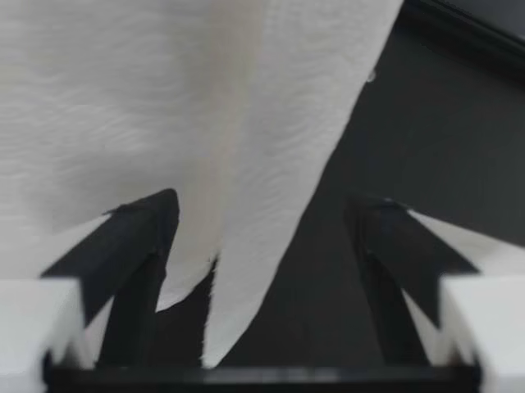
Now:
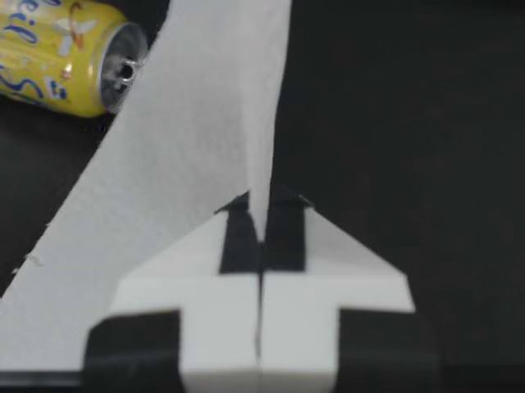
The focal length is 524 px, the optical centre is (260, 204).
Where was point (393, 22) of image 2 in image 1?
[503, 94]
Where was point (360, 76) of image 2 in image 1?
[490, 121]
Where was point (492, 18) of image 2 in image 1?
out of view
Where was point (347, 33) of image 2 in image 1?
[476, 92]
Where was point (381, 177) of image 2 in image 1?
[517, 186]
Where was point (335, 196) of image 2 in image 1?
[491, 191]
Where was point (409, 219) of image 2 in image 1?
out of view
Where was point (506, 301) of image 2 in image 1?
out of view
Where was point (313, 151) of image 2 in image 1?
[471, 159]
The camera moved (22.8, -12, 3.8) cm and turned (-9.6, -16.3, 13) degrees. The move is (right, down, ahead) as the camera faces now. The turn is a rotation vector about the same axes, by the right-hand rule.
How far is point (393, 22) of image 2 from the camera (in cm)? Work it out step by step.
Same point in image 1: (503, 94)
Lens distortion: small
With the camera's turn undone = (503, 94) rotated by (9.6, 16.3, -13) degrees = (689, -123)
Shift in x = 689 - 393 = 296 px
Pixels from centre = 689 - 260 = 429 px
Depth = (focal length * move right - pixels from centre * move ahead) / shift = (524 * 22.8 - 429 * 3.8) / 296 = (11947.2 - 1630.2) / 296 = 10317 / 296 = 34.9 cm
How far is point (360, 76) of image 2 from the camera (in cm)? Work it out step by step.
Same point in image 1: (490, 121)
Lens distortion: small
With the camera's turn undone = (490, 121) rotated by (9.6, 16.3, -13) degrees = (675, -82)
Shift in x = 675 - 360 = 315 px
Pixels from centre = 675 - 260 = 415 px
Depth = (focal length * move right - pixels from centre * move ahead) / shift = (524 * 22.8 - 415 * 3.8) / 315 = (11947.2 - 1577) / 315 = 10370.2 / 315 = 32.9 cm
